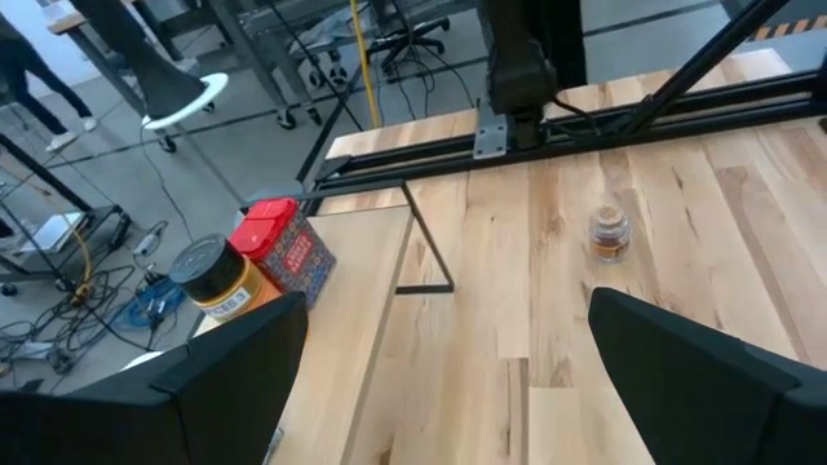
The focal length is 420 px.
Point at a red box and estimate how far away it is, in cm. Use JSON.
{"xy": [274, 237], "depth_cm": 32.8}
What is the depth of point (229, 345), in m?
0.072
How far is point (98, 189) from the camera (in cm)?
324.0
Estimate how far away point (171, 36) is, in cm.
309.9
